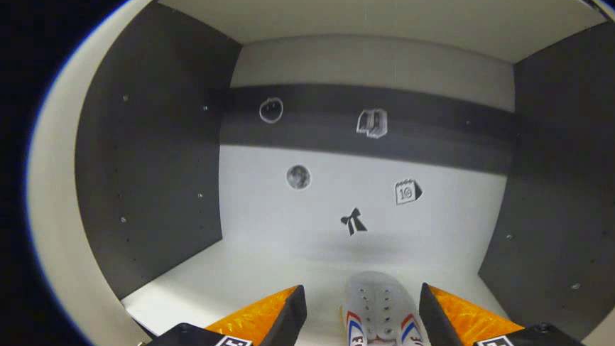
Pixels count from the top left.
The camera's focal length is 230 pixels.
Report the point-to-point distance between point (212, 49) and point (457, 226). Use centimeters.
About 50.5 cm

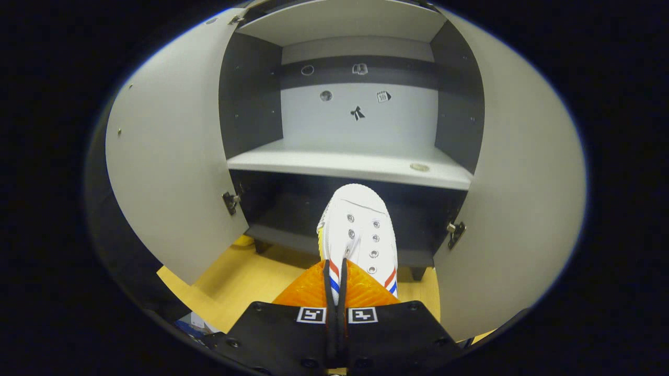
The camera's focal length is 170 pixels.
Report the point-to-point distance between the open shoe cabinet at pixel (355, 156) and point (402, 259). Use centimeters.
About 24.7 cm

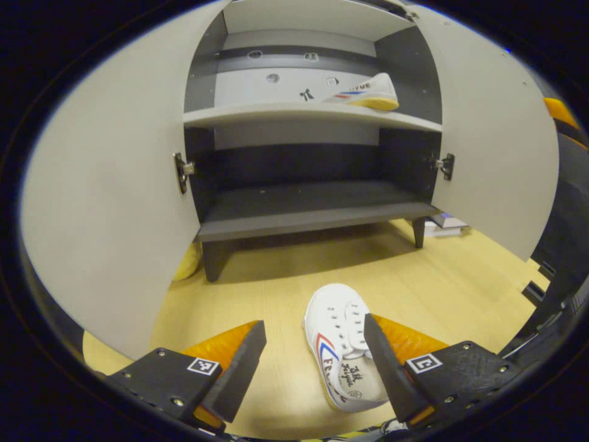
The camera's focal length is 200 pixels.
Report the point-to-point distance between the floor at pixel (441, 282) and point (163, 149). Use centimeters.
About 45.6 cm

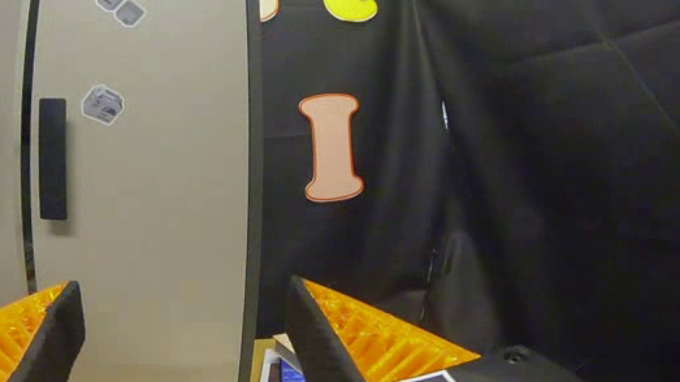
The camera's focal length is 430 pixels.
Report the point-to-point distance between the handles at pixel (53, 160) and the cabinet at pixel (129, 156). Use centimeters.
About 8.3 cm

